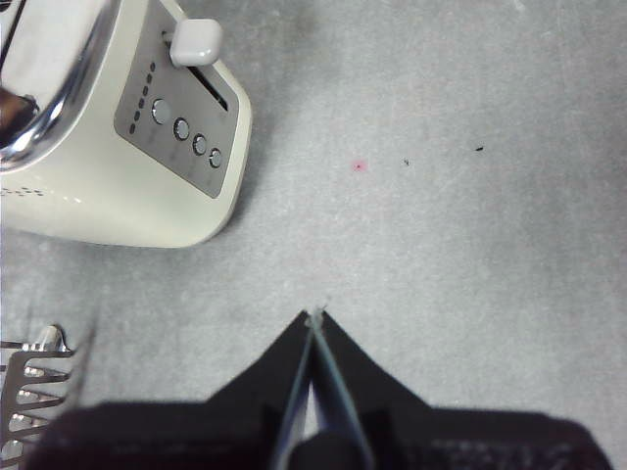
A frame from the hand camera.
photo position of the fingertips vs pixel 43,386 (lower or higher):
Higher.
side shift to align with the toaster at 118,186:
0.11m to the left.
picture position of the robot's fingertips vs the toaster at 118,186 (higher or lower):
Lower.
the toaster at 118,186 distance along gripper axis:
0.12m.
